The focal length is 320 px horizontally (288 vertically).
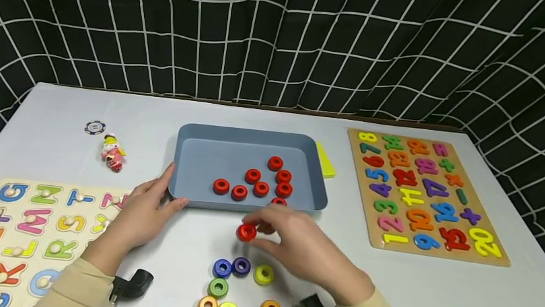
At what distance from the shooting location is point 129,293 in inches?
15.89

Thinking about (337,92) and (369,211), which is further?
(337,92)

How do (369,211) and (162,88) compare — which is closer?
(369,211)

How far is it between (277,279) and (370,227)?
0.648ft

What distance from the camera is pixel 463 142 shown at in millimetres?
794

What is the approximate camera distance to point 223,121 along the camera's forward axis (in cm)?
67.6

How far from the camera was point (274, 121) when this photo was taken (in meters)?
0.713

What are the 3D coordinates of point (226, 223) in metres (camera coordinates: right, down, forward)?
(-0.077, 0.129, 0.534)

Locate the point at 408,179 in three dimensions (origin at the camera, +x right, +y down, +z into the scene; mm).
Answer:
(263, 55, 681)

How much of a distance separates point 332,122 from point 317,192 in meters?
0.220

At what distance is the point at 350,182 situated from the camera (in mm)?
646

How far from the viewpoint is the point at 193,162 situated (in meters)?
0.589

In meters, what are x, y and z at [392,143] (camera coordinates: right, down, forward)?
(0.253, -0.024, 0.738)

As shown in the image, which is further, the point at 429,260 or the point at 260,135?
the point at 260,135

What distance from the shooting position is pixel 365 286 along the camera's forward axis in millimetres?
376

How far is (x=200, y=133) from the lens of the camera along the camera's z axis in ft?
2.061

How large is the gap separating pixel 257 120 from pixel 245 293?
38.3cm

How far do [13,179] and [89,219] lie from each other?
0.156 metres

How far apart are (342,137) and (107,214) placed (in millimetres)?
495

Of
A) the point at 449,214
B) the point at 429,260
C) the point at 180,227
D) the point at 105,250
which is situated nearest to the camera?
the point at 105,250

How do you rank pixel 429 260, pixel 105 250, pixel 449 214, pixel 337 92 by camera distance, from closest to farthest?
pixel 105 250, pixel 429 260, pixel 449 214, pixel 337 92

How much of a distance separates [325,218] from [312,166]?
11.7 centimetres

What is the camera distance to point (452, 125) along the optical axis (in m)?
0.844
